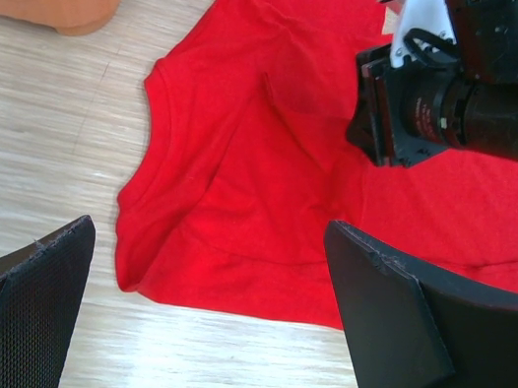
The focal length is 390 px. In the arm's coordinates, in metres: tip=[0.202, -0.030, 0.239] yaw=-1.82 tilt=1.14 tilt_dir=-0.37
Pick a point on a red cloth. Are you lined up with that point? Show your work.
Red cloth: pixel (230, 201)
Going straight down, the gripper lands at: (156, 256)
Error right in the picture ~ 0.073 m
Error up in the picture ~ 0.055 m
Picture right, in the arm's axes = (cos(yaw), sin(yaw)) = (cos(-1.82), sin(-1.82)) = (-0.247, -0.969)
Picture up, in the arm's axes = (-sin(yaw), cos(yaw)) = (0.969, -0.247)
Move = error right * picture right + error up * picture up = 0.073 * (-0.247, -0.969) + 0.055 * (0.969, -0.247) = (0.035, -0.084) m
Goal = tip + move = (0.202, -0.030) + (0.035, -0.084) = (0.237, -0.114) m
Length of the move = sqrt(0.035**2 + (-0.084)**2) = 0.091 m
Lined up (within 0.02 m)? 0.091 >= 0.02, so no
